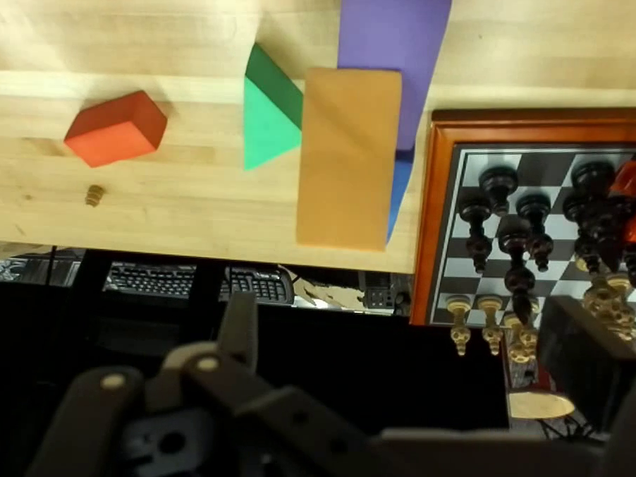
In the real world, how wide is the orange block at x=348, y=158, in centimeters? Number only.

3.8

Please estimate how far the orange block at x=348, y=158 lies from the chessboard at x=592, y=118. In centimeters, please. Number only.

26.3

What would the orange block at x=348, y=158 measure tip to tip, in centimeters? Number only.

7.1

Where along the depth axis is the orange block at x=348, y=158, counting from the camera, in centimeters? Number only.

20.7

Depth estimate for the chessboard at x=592, y=118, please. In centimeters, please. Number only.

37.6

